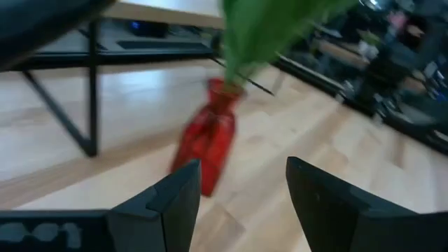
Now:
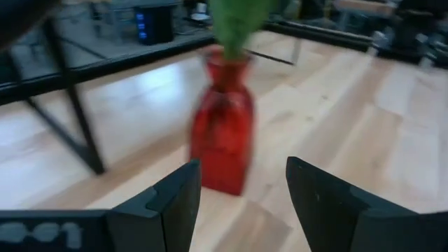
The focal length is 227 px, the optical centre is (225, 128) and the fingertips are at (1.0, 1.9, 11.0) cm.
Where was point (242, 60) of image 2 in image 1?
[236, 91]
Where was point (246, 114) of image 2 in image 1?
[229, 134]
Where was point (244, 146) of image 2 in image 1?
[221, 158]
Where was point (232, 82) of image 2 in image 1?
[225, 108]
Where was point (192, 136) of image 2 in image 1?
[181, 142]
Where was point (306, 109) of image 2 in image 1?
[275, 137]
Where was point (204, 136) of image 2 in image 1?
[191, 145]
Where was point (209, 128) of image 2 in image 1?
[197, 138]
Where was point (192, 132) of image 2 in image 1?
[182, 139]
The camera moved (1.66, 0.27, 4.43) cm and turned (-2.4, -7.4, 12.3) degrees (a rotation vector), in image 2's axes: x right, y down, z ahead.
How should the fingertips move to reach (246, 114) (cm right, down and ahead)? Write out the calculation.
Same point in image 1: (229, 134)
Lens distortion: small
With the camera's turn undone = (229, 134) rotated by (2.4, 7.4, -12.3) degrees = (259, 120)
Parallax in x = 259 − 246 = 13 px
Pixels from centre = 259 − 225 = 34 px
Depth = (focal length × move right − pixels from centre × move ahead) / parallax = (227 × 1.66 − 34 × 4.43) / 13 = (376.82 − 150.62) / 13 = 226.2 / 13 = 17.4 cm
Right of the camera = (x − centre x) × depth / focal length = (246 − 225) × 17.4 / 227 = 1.6 cm
Down from the camera = (y − centre y) × depth / focal length = (114 − 128) × 17.4 / 227 = -1.1 cm
Offset = (right, down, depth) − fingertips = (1.6, -1.1, 17.4) − (1.0, 1.9, 11.0) = (0.6, -3.0, 6.4) cm
Would the fingertips close on that exact spot? no
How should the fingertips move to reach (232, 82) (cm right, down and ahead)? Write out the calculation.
Same point in image 1: (225, 108)
Lens distortion: small
With the camera's turn undone = (225, 108) rotated by (2.4, 7.4, -12.3) degrees = (249, 96)
Parallax in x = 249 − 232 = 17 px
Pixels from centre = 249 − 225 = 24 px
Depth = (focal length × move right − pixels from centre × move ahead) / parallax = (227 × 1.66 − 24 × 4.43) / 17 = (376.82 − 106.32) / 17 = 270.5 / 17 = 15.9 cm
Right of the camera = (x − centre x) × depth / focal length = (232 − 225) × 15.9 / 227 = 0.5 cm
Down from the camera = (y − centre y) × depth / focal length = (82 − 128) × 15.9 / 227 = -3.2 cm
Offset = (right, down, depth) − fingertips = (0.5, -3.2, 15.9) − (1.0, 1.9, 11.0) = (-0.5, -5.1, 4.9) cm
Would the fingertips close on that exact spot? no
